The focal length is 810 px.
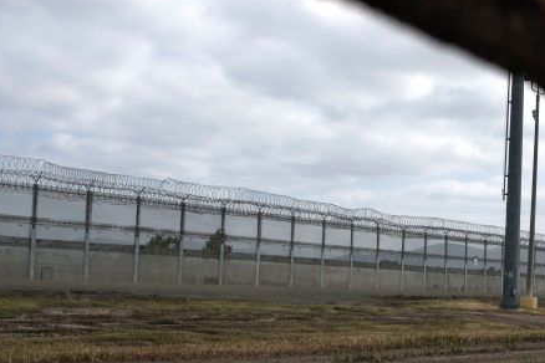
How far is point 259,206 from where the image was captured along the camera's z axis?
3925 centimetres

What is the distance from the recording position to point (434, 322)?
2062cm

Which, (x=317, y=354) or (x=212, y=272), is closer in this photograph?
(x=317, y=354)

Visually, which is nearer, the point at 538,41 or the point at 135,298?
the point at 538,41

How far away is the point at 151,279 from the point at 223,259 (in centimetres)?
378

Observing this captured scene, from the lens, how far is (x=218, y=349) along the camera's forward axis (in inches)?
447

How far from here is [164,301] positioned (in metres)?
25.9

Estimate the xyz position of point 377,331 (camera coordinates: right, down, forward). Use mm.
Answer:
(2148, 3084, 16434)

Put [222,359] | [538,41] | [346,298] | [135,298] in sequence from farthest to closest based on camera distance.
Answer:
[346,298] > [135,298] > [222,359] > [538,41]

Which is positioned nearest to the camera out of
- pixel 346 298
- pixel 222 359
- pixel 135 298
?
pixel 222 359

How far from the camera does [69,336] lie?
45.8 ft

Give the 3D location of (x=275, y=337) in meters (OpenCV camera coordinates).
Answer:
(0.06, 2.74, 14.25)

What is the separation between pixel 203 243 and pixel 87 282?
6.10 meters

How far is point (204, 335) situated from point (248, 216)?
2431 centimetres

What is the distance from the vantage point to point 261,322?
18864 millimetres

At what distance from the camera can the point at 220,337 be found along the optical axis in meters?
14.4

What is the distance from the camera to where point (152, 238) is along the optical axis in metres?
36.4

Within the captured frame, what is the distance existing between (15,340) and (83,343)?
4.08ft

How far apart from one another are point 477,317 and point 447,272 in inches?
885

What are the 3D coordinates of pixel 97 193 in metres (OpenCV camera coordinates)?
(-6.92, 0.54, 34.55)

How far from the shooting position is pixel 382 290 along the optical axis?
142 ft

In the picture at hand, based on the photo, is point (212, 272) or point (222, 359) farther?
point (212, 272)

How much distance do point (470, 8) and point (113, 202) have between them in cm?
3526
